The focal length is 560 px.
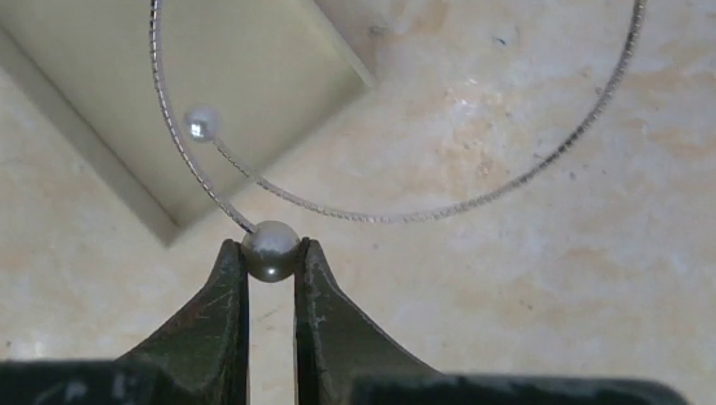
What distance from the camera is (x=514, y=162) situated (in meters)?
0.29

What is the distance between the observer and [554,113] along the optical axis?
283 mm

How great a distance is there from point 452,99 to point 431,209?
5.8 cm

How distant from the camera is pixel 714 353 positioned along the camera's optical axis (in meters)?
0.33

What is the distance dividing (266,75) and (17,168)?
5.75 inches

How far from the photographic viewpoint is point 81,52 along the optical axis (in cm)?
26.0

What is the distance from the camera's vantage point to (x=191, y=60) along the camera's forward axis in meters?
0.27

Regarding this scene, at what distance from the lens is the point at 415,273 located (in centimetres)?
31.1

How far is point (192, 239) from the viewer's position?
30.0 centimetres

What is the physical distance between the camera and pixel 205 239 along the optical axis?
0.30 meters

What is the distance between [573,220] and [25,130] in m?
0.29

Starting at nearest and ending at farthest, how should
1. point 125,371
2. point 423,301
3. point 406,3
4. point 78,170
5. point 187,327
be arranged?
point 125,371
point 187,327
point 406,3
point 78,170
point 423,301

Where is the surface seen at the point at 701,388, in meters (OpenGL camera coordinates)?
(0.190, -0.103, -0.340)

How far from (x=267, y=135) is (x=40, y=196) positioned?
0.431ft

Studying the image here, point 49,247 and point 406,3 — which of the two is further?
point 49,247

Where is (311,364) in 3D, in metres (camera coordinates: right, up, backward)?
(-0.006, -0.021, -0.075)

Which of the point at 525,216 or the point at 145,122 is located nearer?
the point at 145,122

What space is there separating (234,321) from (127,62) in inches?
8.48

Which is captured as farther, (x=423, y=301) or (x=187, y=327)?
(x=423, y=301)

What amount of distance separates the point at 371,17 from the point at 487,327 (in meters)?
0.18

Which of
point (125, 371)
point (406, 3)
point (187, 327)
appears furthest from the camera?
point (406, 3)

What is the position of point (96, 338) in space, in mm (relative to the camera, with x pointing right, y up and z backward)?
(-155, -80, -319)

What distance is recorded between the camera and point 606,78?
27.8 cm
